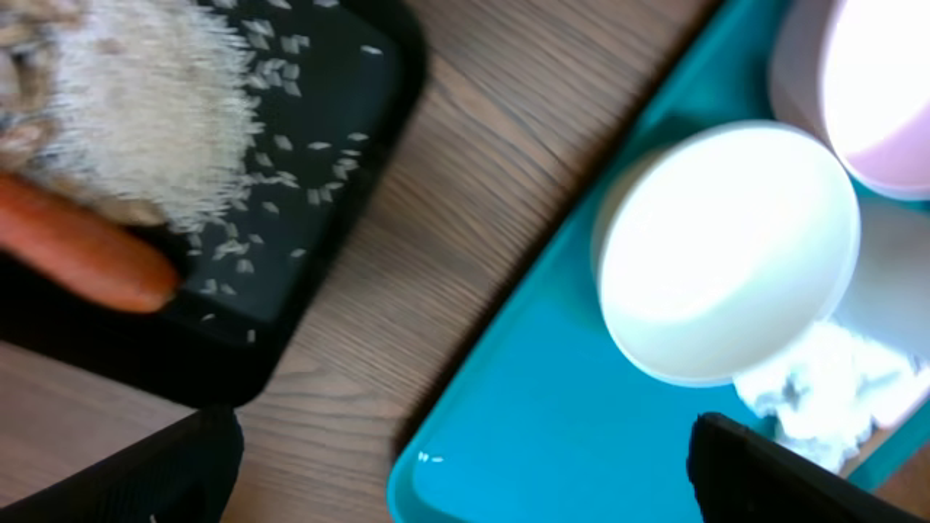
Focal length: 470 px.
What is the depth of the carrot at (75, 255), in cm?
18.8
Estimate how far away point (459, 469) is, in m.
0.28
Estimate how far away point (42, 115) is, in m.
0.19
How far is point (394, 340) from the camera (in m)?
0.25
